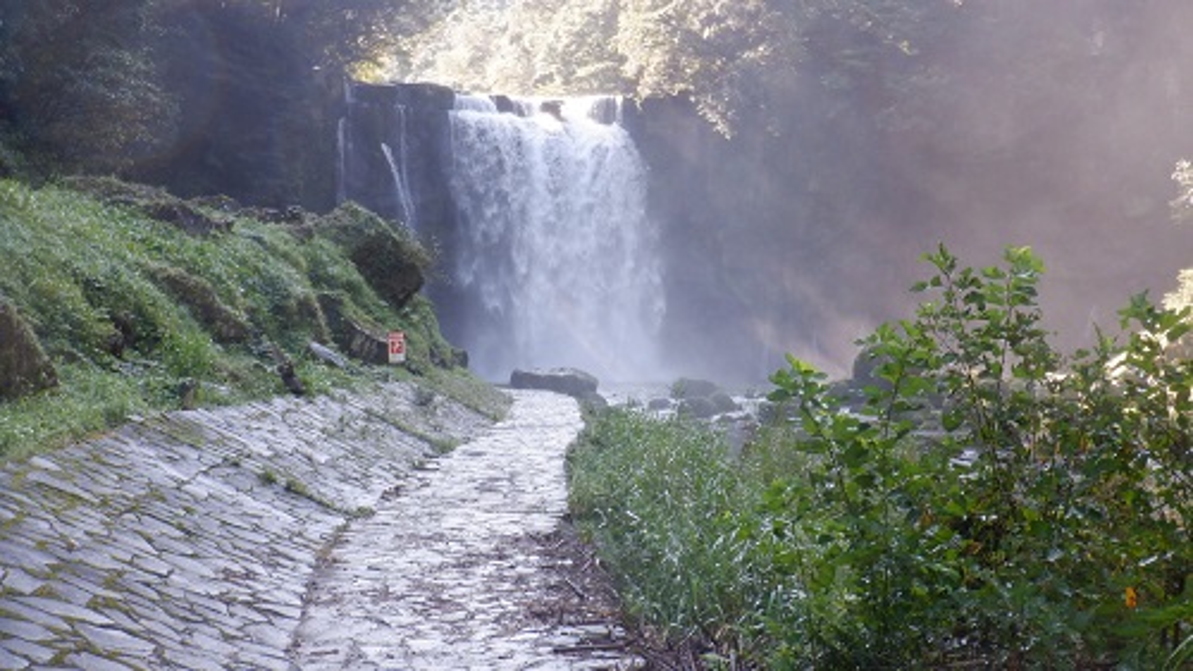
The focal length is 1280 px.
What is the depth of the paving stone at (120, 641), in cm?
522.1
